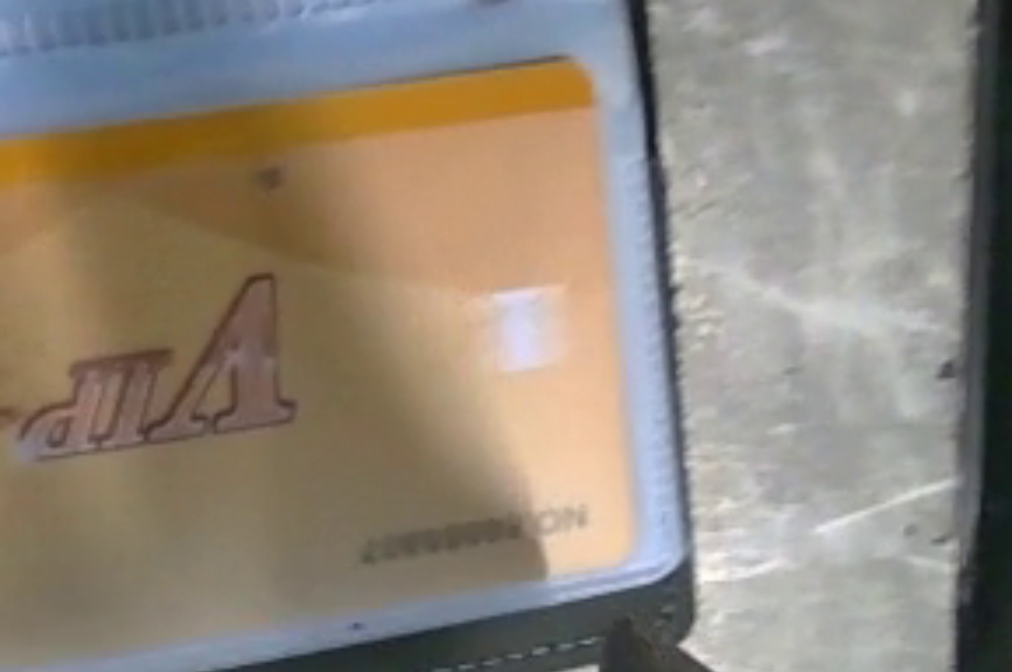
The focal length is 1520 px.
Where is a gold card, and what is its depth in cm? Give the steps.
Pixel: (204, 397)
Edges: (162, 120), (235, 633)
Size in pixels = sqrt((235 - 162)^2 + (633 - 120)^2) = 518 px
Real size ≈ 5.4 cm
Distance = focal length * real size / size in pixels = 1520 * 5.4 / 518 = 15.8 cm
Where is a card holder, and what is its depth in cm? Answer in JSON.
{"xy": [120, 33], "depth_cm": 14.6}
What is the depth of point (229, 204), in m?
0.150
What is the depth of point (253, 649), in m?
0.165
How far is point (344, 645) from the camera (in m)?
0.167
